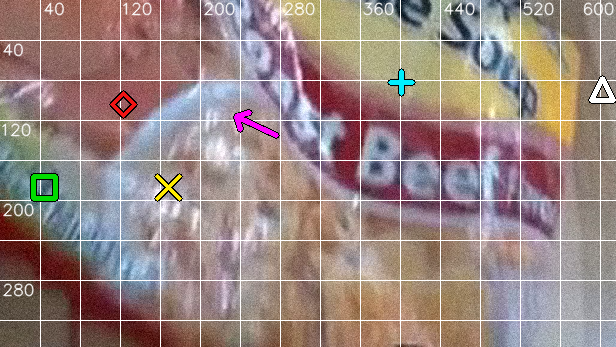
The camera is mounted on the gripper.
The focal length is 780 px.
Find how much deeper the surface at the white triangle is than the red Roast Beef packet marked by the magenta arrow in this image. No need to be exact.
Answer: Approx. 4 in
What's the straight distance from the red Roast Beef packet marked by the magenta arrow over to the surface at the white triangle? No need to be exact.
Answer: Approx. 5 in
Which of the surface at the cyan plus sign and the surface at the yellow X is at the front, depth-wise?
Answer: The surface at the yellow X
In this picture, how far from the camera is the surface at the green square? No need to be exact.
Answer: Approx. 3 in
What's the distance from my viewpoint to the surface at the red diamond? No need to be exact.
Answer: Approx. 4 in
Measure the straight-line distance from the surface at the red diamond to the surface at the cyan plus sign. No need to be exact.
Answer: Approx. 2 in
